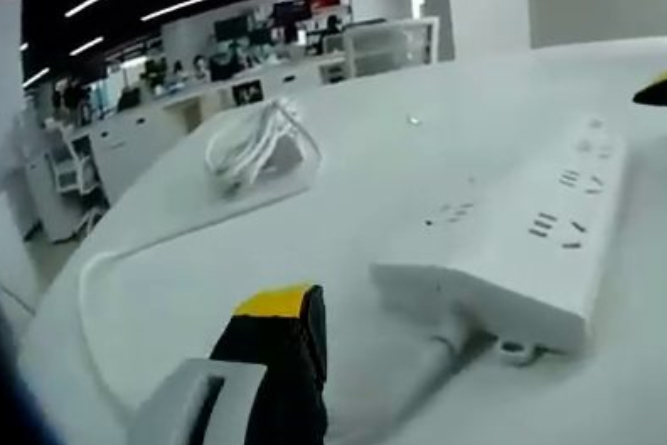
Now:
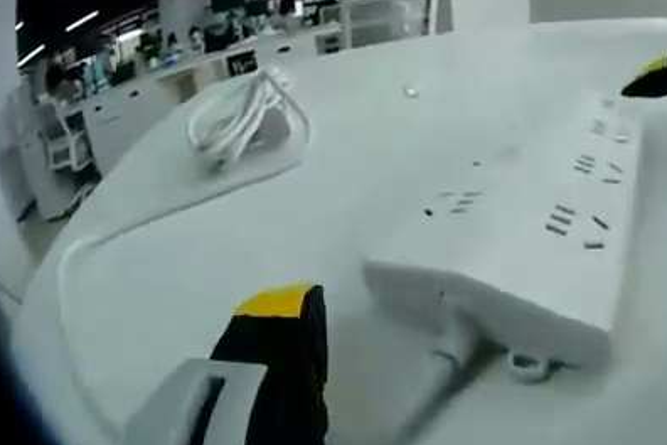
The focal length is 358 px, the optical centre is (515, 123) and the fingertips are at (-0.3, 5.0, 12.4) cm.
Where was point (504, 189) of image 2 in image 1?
[495, 201]
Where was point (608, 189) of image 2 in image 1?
[589, 199]
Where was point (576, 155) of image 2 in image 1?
[562, 171]
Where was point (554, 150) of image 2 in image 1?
[543, 167]
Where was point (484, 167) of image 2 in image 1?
[478, 183]
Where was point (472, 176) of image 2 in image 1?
[467, 190]
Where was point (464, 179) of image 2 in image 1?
[460, 194]
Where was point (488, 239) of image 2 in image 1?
[479, 242]
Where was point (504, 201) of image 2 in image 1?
[494, 210]
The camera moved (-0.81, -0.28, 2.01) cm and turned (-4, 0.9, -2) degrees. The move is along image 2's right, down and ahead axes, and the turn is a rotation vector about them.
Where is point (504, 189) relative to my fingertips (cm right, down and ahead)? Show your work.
In image 1: (495, 201)
Lens distortion: small
With the camera's turn undone = (495, 201) rotated by (4, -0.9, 2) degrees = (487, 174)
Disparity in x = 487 − 504 = -17 px
Pixels from centre = 487 − 515 = -28 px
Depth = (focal length × move right − pixels from centre × move ahead) ÷ disparity = (358 × (-0.81) − (-28) × 2.01) ÷ (-17) = (-289.98 − (-56.28)) ÷ (-17) = -233.7 ÷ (-17) = 13.7 cm
Right of the camera = (x − centre x) × depth ÷ focal length = (504 − 515) × 13.7 ÷ 358 = -0.4 cm
Down from the camera = (y − centre y) × depth ÷ focal length = (189 − 123) × 13.7 ÷ 358 = 2.5 cm
From the fingertips = (right, down, depth) − fingertips = (-0.4, 2.5, 13.7) − (-0.3, 5.0, 12.4) = (-0.1, -2.5, 1.3) cm
Is that point where the fingertips would close? no
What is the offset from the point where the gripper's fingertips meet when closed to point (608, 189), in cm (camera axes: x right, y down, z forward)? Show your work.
In image 1: (589, 199)
Lens distortion: small
With the camera's turn undone = (589, 199) rotated by (4, -0.9, 2) degrees = (580, 175)
Disparity in x = 580 − 608 = -28 px
Pixels from centre = 580 − 515 = 65 px
Depth = (focal length × move right − pixels from centre × move ahead) ÷ disparity = (358 × (-0.81) − 65 × 2.01) ÷ (-28) = (-289.98 − 130.65) ÷ (-28) = -420.63 ÷ (-28) = 15.0 cm
Right of the camera ≈ 4.0 cm
Down from the camera ≈ 2.9 cm
From the fingertips = (right, down, depth) − fingertips = (4.0, 2.9, 15.0) − (-0.3, 5.0, 12.4) = (4.3, -2.1, 2.6) cm
Is that point where the fingertips would close? no
